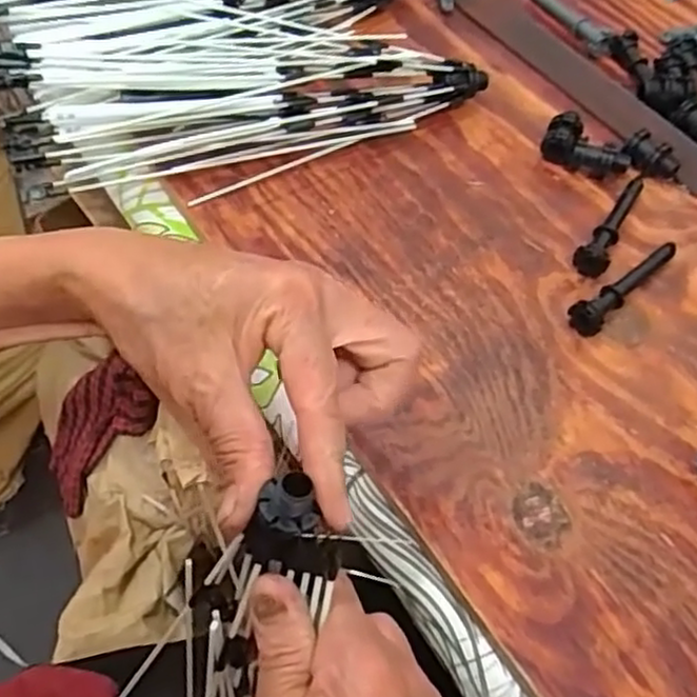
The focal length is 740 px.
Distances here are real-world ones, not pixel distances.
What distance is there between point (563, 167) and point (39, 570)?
0.990 m

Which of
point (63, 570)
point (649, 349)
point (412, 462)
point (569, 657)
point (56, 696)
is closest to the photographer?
point (569, 657)

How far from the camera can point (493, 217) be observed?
49.1cm

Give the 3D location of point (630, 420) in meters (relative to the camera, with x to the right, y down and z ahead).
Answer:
(0.156, 0.040, 0.409)

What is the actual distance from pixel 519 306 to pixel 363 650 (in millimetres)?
249

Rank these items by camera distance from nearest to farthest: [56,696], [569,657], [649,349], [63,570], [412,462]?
[569,657]
[412,462]
[649,349]
[56,696]
[63,570]

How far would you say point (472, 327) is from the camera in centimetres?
44.0

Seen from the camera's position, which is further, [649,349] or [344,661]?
[649,349]

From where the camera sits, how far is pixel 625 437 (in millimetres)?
404

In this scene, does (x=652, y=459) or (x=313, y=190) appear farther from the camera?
(x=313, y=190)

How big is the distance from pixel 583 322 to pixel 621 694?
0.650ft

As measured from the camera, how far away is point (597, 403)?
16.34 inches

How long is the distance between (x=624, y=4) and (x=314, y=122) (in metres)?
0.333

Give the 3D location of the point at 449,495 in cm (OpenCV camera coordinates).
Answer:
(5.2, 7.5, 37.9)

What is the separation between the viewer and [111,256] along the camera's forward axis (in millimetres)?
284

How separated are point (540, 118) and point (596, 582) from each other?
1.129ft

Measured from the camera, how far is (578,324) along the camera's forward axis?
43.5cm

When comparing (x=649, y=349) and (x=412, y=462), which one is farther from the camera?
(x=649, y=349)

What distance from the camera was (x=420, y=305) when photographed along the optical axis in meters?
0.446

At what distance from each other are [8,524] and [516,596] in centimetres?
103.8

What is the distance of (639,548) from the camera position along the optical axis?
37.0cm

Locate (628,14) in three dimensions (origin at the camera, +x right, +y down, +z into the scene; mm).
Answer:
(242, -290, 640)

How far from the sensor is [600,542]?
370mm
